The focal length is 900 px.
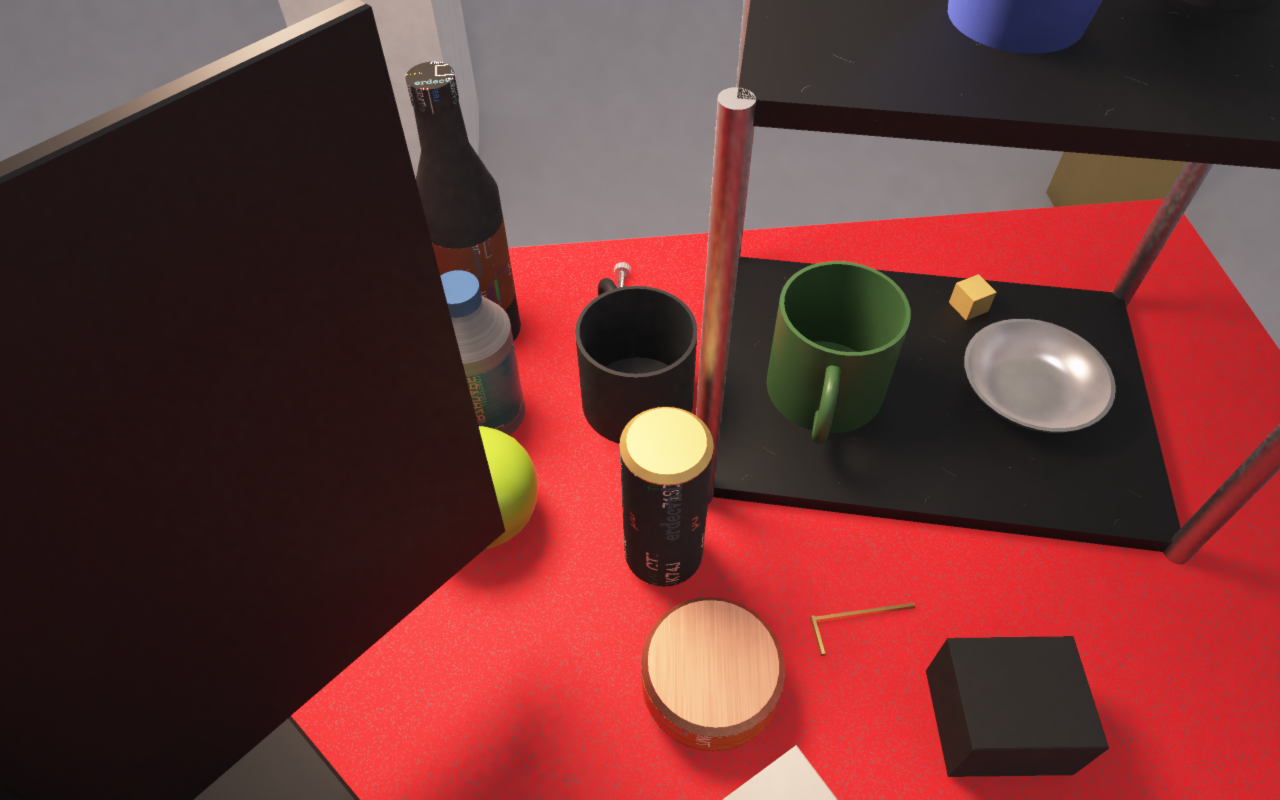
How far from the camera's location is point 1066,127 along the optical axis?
37.2 centimetres

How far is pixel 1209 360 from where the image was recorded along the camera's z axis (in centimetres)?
71.2

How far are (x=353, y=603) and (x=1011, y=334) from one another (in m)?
0.516

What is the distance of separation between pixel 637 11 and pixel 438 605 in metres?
2.564

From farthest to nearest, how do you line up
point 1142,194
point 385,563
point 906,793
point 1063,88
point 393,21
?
point 1142,194
point 393,21
point 906,793
point 385,563
point 1063,88

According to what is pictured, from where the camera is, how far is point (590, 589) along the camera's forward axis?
596 mm

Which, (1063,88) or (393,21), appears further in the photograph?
(393,21)

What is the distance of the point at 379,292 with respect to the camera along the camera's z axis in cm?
33.7

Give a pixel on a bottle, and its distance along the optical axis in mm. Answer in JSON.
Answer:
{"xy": [459, 190], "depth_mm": 600}

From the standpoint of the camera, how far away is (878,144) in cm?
236.8

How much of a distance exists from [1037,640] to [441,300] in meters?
0.387

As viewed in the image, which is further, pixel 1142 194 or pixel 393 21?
pixel 1142 194

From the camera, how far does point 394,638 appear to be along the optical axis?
1.892 ft

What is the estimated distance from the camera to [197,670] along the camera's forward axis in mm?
381

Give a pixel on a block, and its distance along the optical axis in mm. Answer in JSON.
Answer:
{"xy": [972, 297], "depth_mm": 707}

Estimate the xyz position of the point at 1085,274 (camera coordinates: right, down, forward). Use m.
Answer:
(0.381, -0.107, 0.771)

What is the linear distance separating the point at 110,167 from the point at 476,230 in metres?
0.390

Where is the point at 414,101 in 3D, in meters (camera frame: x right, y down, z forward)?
(-0.139, -0.185, 0.558)

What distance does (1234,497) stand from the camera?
1.770 feet
